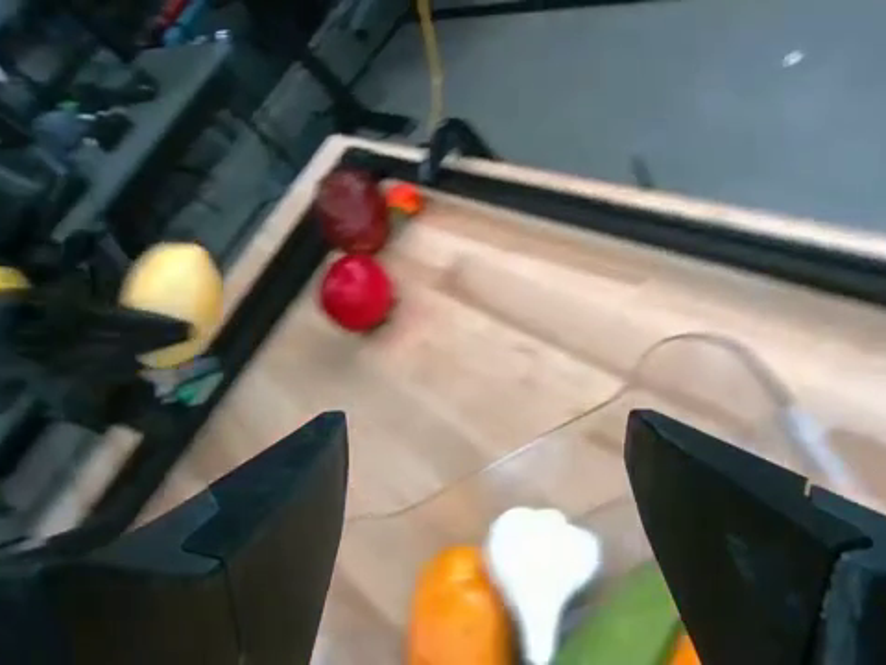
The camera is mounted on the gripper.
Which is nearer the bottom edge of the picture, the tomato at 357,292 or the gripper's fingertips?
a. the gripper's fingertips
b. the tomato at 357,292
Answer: a
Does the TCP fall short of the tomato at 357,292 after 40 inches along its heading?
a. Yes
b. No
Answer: b
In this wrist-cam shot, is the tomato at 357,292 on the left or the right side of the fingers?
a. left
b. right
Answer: a
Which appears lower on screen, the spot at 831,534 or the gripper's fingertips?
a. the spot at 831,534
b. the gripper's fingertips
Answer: a
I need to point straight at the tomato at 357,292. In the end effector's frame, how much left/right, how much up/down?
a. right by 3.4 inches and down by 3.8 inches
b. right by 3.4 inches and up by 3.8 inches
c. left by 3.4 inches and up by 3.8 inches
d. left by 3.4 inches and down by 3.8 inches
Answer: d
